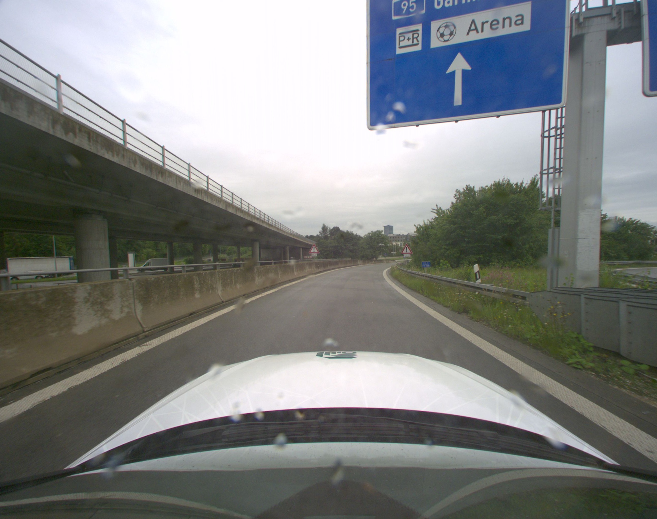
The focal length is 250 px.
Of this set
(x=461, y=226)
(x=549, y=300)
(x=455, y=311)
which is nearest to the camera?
(x=549, y=300)

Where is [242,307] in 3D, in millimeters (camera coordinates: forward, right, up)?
(7168, -2649, -1417)

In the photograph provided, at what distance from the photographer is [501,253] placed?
2012cm

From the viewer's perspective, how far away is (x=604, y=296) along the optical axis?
12.6 feet

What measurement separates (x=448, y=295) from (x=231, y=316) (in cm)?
659

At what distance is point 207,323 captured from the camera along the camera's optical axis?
5.52 metres

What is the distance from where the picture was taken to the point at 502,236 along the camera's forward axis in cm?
1896

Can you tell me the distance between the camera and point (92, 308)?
3800 mm

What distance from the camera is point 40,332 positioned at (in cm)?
312

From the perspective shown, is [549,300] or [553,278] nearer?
[549,300]

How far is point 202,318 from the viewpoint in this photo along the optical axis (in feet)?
19.0

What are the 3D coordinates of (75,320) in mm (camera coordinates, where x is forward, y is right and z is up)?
(3542, -3715, -887)

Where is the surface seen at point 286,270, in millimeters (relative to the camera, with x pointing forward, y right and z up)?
(14938, -2830, -721)

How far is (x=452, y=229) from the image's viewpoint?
21198 mm

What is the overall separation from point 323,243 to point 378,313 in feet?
152

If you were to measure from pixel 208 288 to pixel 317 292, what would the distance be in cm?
452

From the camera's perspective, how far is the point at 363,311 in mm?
6813

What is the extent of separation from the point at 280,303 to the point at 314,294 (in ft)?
7.55

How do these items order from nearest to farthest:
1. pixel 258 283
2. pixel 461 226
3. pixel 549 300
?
pixel 549 300, pixel 258 283, pixel 461 226

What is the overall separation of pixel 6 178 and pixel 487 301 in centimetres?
1587

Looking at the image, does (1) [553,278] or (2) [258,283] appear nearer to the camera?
(1) [553,278]

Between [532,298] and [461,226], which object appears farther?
[461,226]

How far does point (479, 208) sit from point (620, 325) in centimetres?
1846
